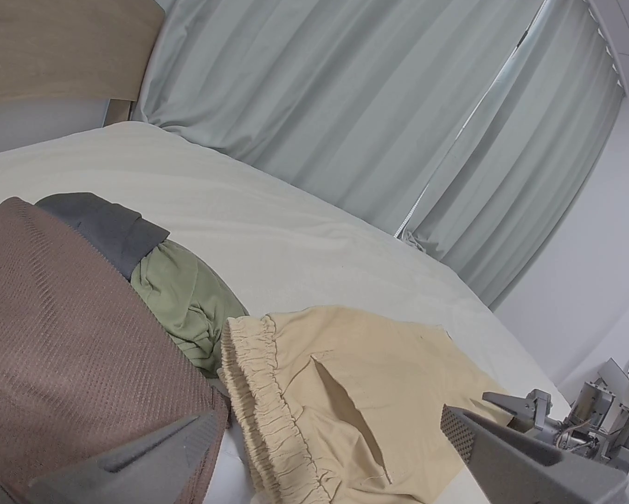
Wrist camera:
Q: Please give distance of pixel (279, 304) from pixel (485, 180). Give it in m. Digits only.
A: 1.498
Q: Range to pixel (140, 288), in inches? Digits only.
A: 6.3
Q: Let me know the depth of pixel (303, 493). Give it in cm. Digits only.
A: 8.6
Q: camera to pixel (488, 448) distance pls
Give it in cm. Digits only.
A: 4.9
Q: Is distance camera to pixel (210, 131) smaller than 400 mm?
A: No
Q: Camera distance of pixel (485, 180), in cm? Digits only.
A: 122.8
